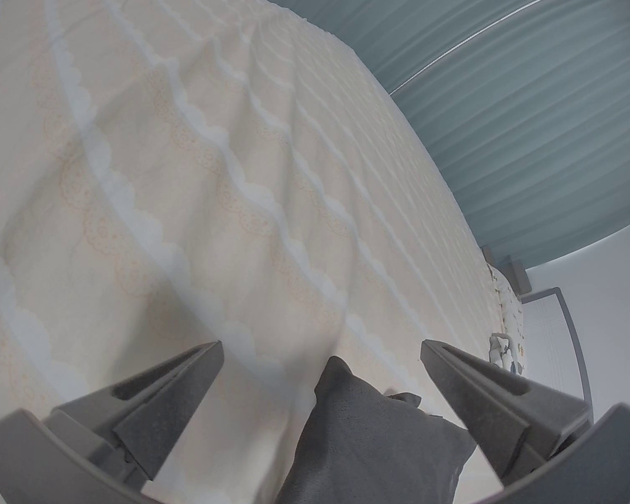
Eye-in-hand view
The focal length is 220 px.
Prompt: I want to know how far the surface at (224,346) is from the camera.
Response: 101 millimeters

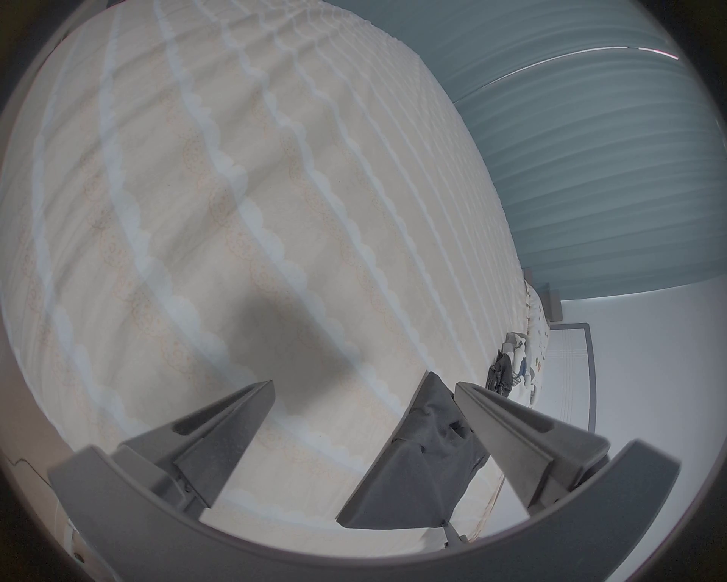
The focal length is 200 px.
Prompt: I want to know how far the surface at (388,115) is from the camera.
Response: 263 millimeters

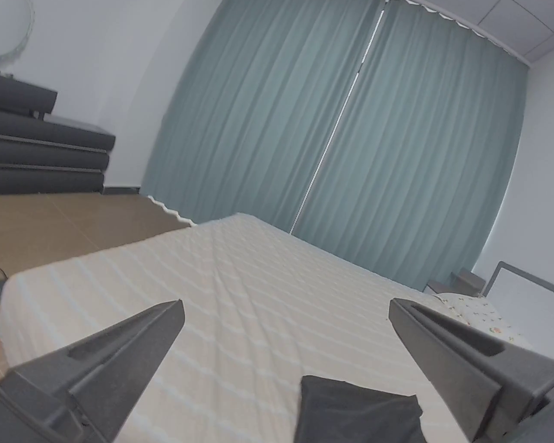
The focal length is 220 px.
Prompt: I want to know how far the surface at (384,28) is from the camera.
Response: 1425 millimeters

